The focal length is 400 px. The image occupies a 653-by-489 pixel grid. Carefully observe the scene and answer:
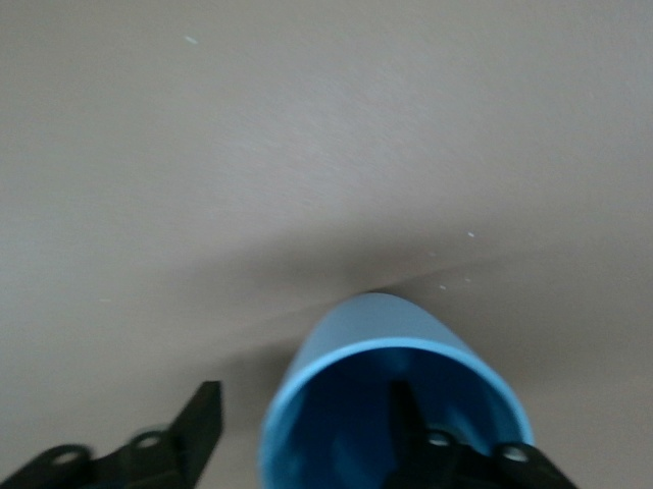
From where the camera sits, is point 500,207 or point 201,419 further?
point 500,207

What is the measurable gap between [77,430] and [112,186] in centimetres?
14.5

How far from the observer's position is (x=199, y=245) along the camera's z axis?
0.697ft

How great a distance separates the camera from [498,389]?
0.419 feet

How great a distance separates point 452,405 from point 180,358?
0.147 m

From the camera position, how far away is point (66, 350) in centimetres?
22.3

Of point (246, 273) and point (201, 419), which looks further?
point (246, 273)

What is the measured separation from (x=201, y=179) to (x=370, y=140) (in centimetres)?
9.1

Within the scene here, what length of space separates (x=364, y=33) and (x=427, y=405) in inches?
7.34

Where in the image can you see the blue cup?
[378, 346]

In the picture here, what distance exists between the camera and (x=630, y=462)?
221 mm

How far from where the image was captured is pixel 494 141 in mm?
200

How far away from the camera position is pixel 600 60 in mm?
194

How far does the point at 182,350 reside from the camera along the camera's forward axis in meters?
0.221

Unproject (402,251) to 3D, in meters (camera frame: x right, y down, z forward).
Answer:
(0.038, 0.001, 0.209)

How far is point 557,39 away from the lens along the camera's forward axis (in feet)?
0.633

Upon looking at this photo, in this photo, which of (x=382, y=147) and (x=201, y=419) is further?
(x=382, y=147)

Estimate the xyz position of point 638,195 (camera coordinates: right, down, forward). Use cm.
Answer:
(15.9, -2.8, 20.2)
